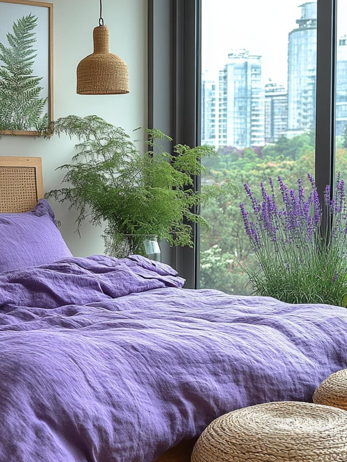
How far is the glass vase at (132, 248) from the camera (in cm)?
469.9
